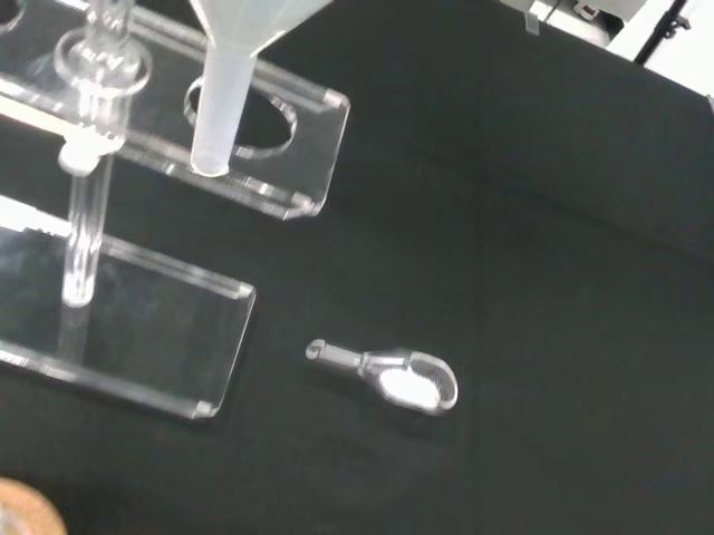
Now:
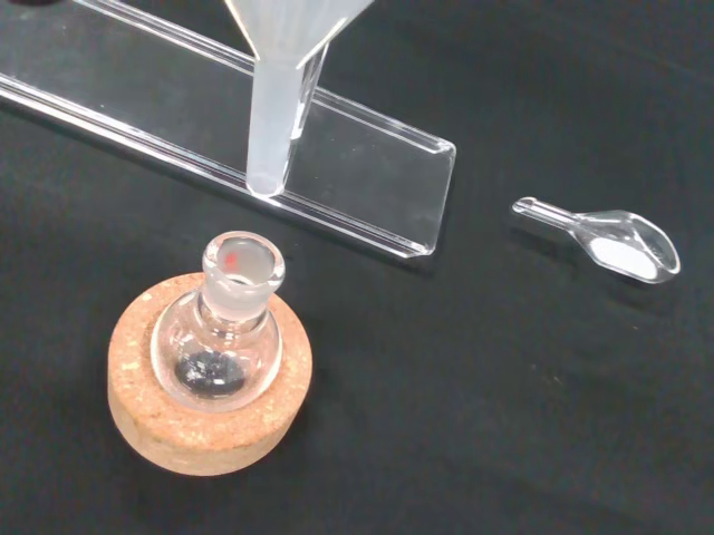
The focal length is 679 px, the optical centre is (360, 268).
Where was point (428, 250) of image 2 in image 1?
[214, 408]
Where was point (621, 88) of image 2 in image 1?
[432, 203]
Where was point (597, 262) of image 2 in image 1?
[384, 397]
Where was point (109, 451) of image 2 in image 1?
out of view
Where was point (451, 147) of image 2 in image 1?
[251, 291]
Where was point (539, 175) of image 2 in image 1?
[339, 307]
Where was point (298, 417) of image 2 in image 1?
out of view
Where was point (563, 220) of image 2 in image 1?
[352, 361]
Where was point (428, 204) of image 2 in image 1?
[221, 356]
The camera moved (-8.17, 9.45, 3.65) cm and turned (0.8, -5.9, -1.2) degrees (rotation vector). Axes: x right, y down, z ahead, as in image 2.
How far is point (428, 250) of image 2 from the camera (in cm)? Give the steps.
Same point in image 1: (214, 408)
Lens distortion: small
Without the rotation = (214, 408) rotated by (-0.8, 5.9, 1.2) degrees = (283, 413)
Shift in y = 413 - 250 = 163 px
Pixels from centre = 413 - 268 = 145 px
Depth = (focal length * move down - pixels from centre * move ahead) / shift = (679 * 9.45 - 145 * 3.65) / 163 = (6416.55 - 529.25) / 163 = 5887.3 / 163 = 36.1 cm
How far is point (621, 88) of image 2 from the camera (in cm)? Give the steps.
Same point in image 1: (432, 203)
Lens distortion: small
Without the rotation = (432, 203) rotated by (-0.8, 5.9, 1.2) degrees = (505, 214)
Shift in y = 214 - 88 = 126 px
Pixels from centre = 214 - 268 = -54 px
Depth = (focal length * move down - pixels from centre * move ahead) / shift = (679 * 9.45 - (-54) * 3.65) / 126 = (6416.55 - (-197.1)) / 126 = 6613.65 / 126 = 52.5 cm
